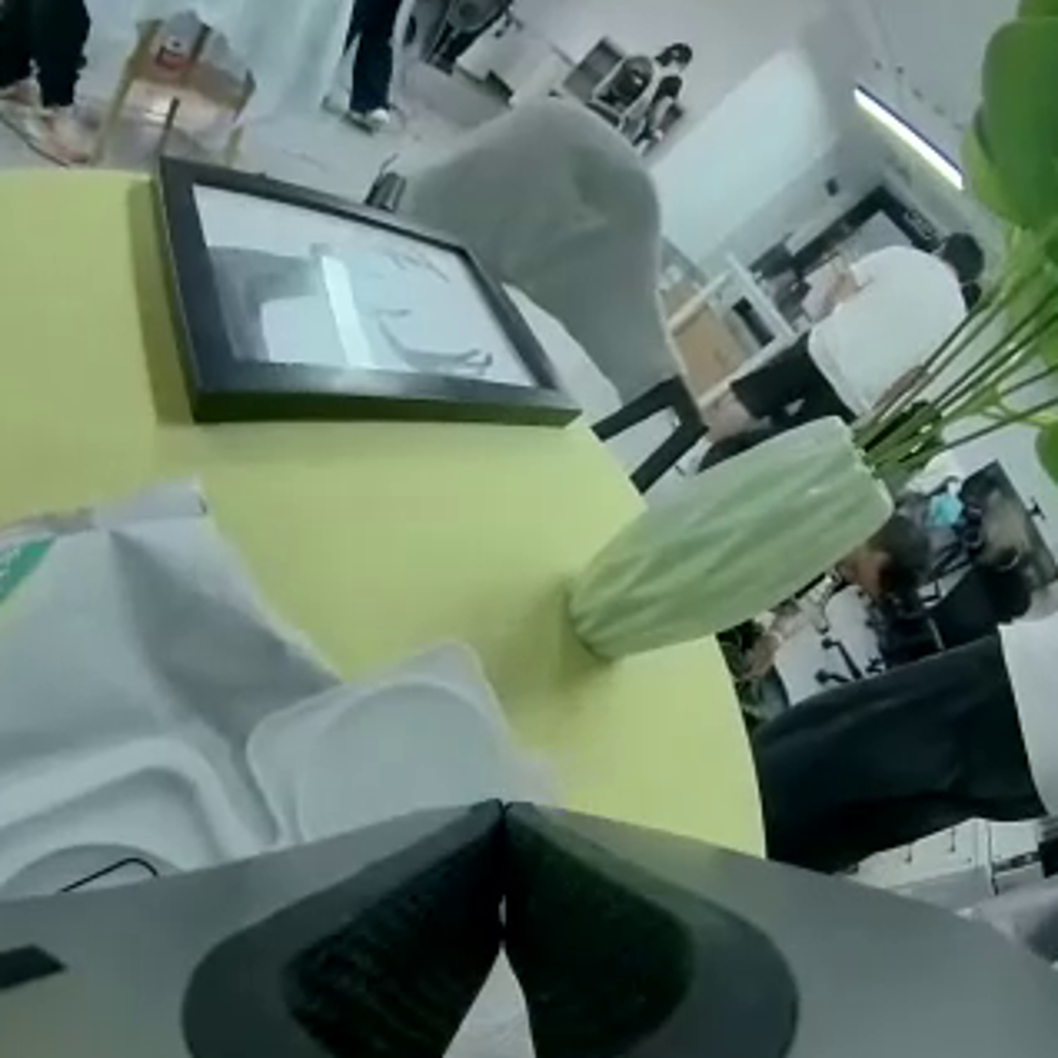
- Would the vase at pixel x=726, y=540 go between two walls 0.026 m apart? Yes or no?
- no
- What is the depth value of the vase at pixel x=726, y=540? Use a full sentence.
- The distance between the lens and the vase at pixel x=726, y=540 is 0.157 m.
